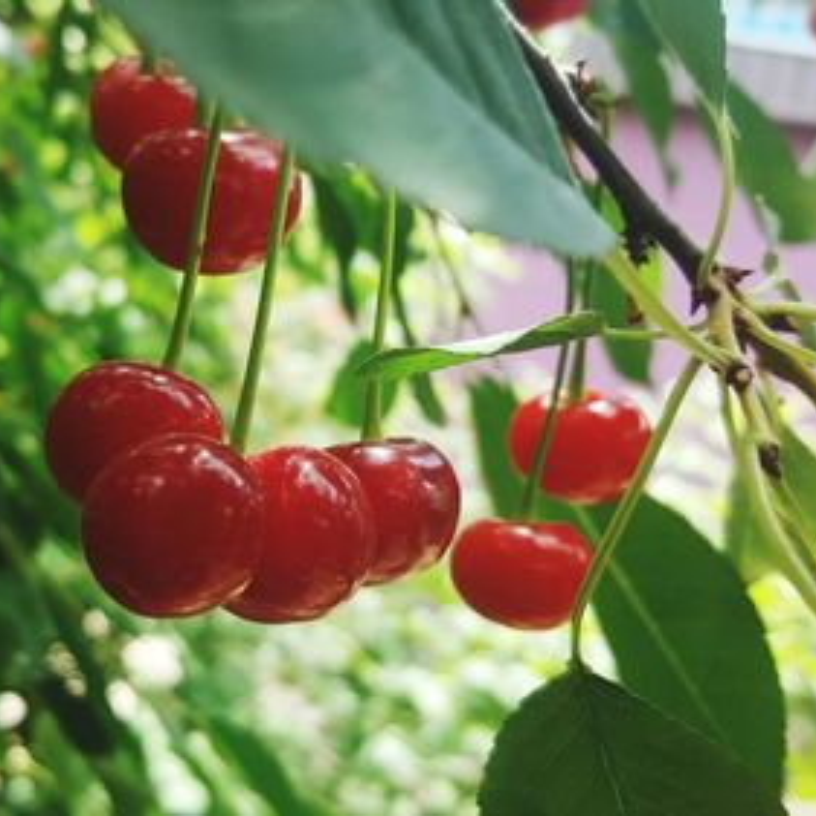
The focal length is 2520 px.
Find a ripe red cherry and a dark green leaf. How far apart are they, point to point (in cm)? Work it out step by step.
Ripe red cherry: pixel (230, 198), depth ≈ 27.7 cm
Dark green leaf: pixel (692, 637), depth ≈ 33.2 cm
Difference in the image plane ≈ 8.0 cm
Depth difference = 33.2 - 27.7 = 5.5 cm
Straight-line distance = √(difference in the image plane² + depth difference²) = √(8.0² + 5.5²) = 9.7 cm
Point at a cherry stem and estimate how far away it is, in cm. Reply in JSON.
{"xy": [262, 306], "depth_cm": 25.9}
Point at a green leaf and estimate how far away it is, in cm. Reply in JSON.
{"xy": [611, 759], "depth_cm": 27.0}
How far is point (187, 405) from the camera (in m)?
0.266
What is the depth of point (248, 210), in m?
0.277
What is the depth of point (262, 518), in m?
0.257
